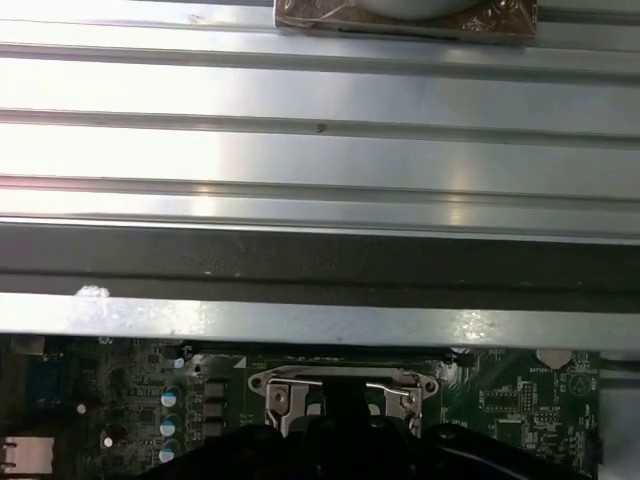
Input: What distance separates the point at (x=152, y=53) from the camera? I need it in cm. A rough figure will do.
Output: 24
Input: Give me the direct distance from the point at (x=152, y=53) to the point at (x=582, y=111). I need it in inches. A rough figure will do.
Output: 11
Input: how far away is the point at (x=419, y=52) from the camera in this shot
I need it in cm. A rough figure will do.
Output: 24
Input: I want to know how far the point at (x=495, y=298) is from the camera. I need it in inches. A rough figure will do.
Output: 3
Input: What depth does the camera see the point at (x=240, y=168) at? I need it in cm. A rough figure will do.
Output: 24
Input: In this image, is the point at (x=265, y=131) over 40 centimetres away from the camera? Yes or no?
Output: no
